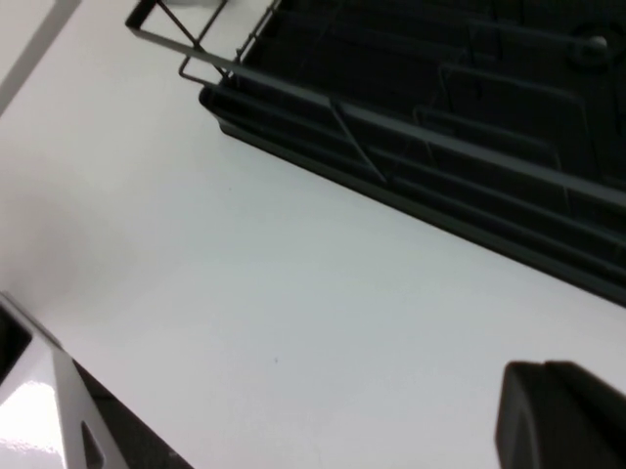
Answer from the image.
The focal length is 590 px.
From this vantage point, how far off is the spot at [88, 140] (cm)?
56.0 centimeters
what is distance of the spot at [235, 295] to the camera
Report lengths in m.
0.436 meters
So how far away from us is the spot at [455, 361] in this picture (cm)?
35.4 centimeters
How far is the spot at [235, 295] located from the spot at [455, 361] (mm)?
166 millimeters
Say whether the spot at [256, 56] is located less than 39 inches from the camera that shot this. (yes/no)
Yes
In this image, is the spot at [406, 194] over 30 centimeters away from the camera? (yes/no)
Yes
